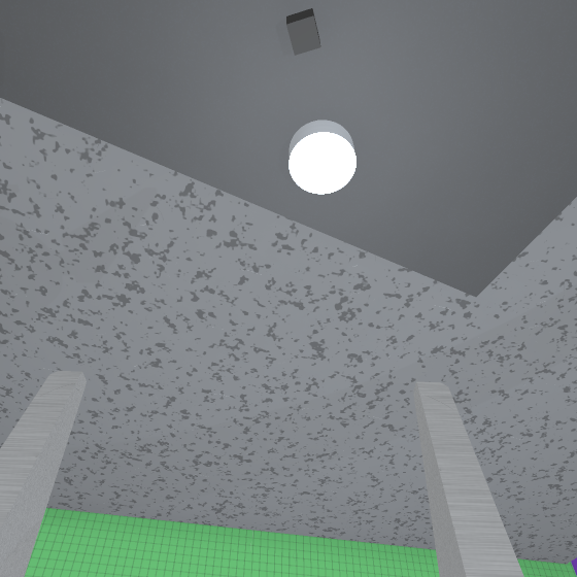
1. How far does the camera sit from the block near (303, 31)? (Unit: centimeters)
Approx. 34.1cm
2. How far from the camera would you say the cap near (321, 157) is? (Unit: centimeters)
Approx. 40.0cm
3. how far is it the cap near (321, 157) to the block near (303, 31)
(Unit: centimeters)
Approx. 9.3cm
4. Which has the larger depth value, point (444, 300) or point (184, 17)?
Point (444, 300)
5. need distance point (166, 27) to point (73, 293)
(Unit: centimeters)
Approx. 29.4cm
6. Tell which is farther away: point (141, 261) or point (166, 27).
Point (141, 261)
